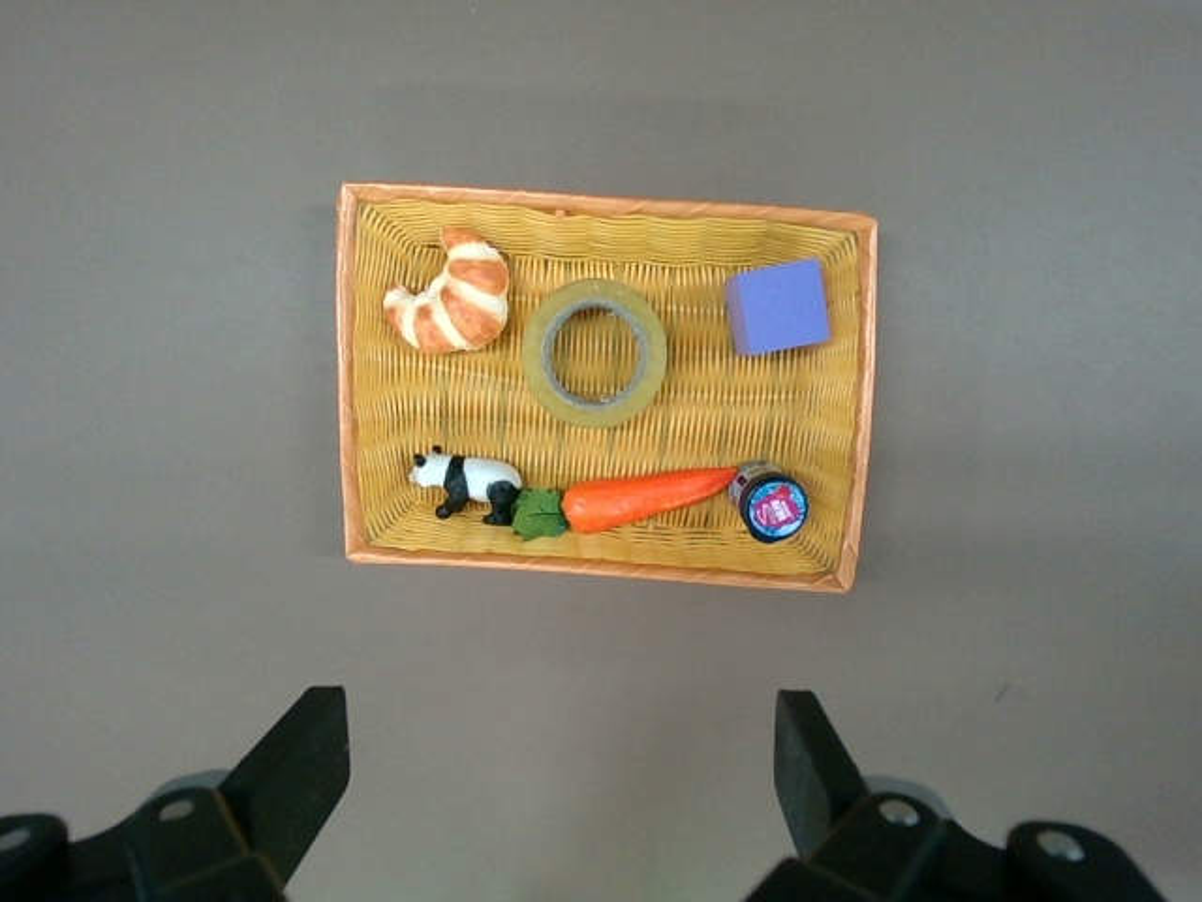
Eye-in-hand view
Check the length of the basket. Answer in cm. Approx. 39.8 cm
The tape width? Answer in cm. Approx. 10.9 cm
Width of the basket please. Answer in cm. Approx. 27.9 cm
